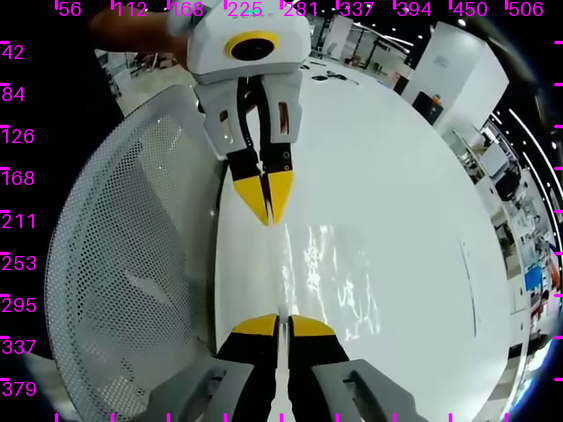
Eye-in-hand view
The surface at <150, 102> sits 6.0 inches from the camera.
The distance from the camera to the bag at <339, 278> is 9.4 inches.
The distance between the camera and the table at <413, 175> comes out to 16.0 inches.
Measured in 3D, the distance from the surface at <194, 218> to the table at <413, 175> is 20.9 inches.
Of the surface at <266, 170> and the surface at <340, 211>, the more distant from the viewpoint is the surface at <340, 211>.
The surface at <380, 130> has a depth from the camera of 19.5 inches.
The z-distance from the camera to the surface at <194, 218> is 9.1 inches.
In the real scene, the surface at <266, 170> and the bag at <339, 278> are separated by 6.9 inches, point to point.
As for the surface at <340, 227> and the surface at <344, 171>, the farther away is the surface at <344, 171>.
